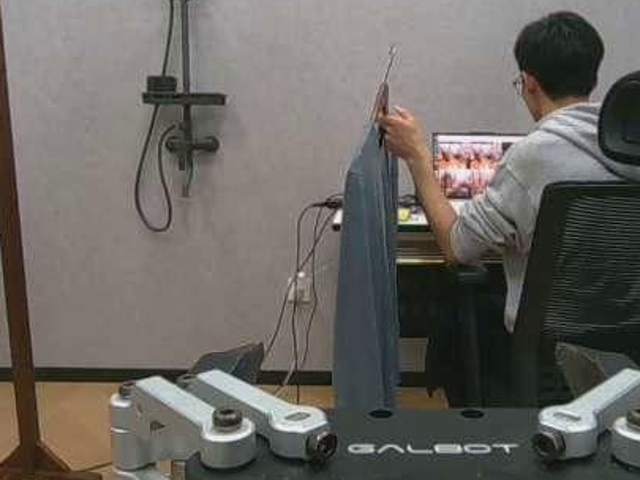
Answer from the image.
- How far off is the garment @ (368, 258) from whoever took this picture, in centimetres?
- 125.6 cm
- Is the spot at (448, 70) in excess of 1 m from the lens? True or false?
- true
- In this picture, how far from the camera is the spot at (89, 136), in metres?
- 2.402 m
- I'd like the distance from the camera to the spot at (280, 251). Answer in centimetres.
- 240.8 cm
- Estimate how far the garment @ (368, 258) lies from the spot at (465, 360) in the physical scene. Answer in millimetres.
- 371 mm
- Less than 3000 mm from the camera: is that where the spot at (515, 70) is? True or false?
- true
